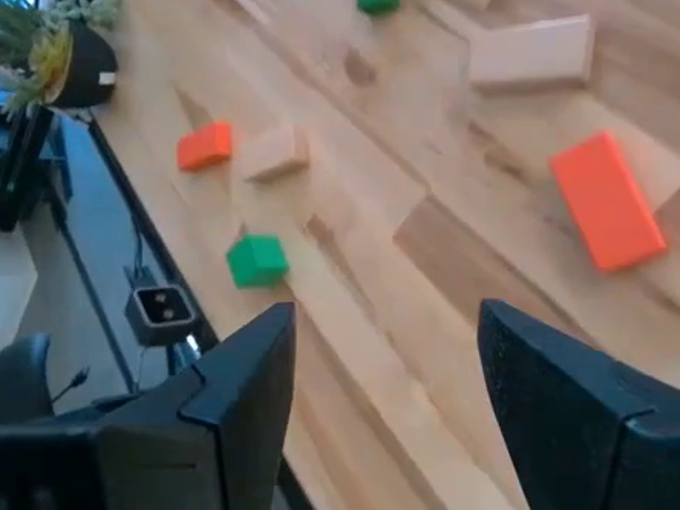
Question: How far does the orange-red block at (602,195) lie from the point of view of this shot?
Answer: 229 mm

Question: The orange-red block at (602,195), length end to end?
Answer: 60 mm

